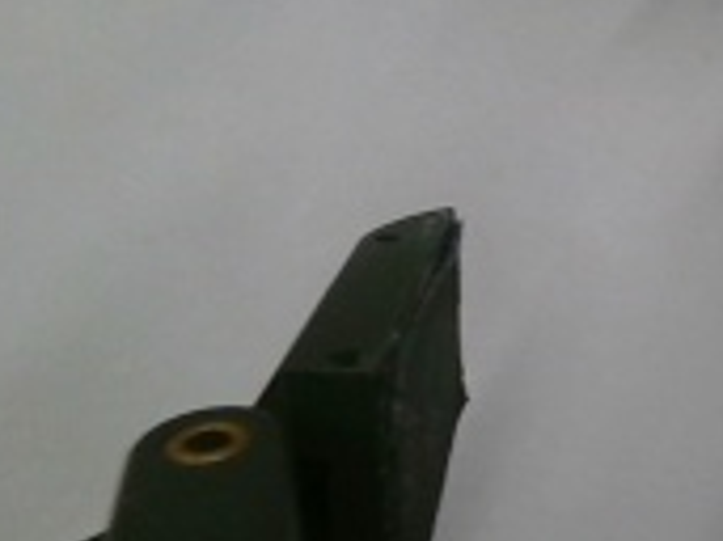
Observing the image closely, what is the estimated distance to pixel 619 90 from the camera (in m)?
0.187

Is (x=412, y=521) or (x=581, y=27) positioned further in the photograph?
(x=581, y=27)

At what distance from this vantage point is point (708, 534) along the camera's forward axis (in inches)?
6.08

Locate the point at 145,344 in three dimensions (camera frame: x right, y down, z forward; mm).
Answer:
(-34, 12, 160)

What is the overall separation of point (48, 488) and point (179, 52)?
0.261 ft

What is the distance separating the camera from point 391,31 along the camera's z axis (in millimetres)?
187

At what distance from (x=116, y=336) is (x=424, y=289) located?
8.2 cm

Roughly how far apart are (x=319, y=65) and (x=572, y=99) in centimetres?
5.1

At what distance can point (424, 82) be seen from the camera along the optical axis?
0.183m

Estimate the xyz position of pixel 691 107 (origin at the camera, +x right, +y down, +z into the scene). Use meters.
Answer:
(0.070, -0.035, 0.187)

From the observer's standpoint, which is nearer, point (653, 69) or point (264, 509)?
point (264, 509)

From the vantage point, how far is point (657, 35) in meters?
0.193

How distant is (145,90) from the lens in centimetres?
17.7

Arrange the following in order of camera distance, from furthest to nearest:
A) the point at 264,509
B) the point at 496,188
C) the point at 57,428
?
the point at 496,188 → the point at 57,428 → the point at 264,509

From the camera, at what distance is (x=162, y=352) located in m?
0.160

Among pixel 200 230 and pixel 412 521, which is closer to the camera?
pixel 412 521

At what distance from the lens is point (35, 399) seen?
15.6 centimetres

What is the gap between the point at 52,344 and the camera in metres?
0.159

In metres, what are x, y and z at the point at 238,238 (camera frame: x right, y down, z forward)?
(-0.020, -0.006, 0.168)

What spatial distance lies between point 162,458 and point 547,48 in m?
0.140

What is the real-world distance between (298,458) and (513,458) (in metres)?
0.085

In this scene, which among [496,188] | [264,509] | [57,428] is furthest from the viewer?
[496,188]
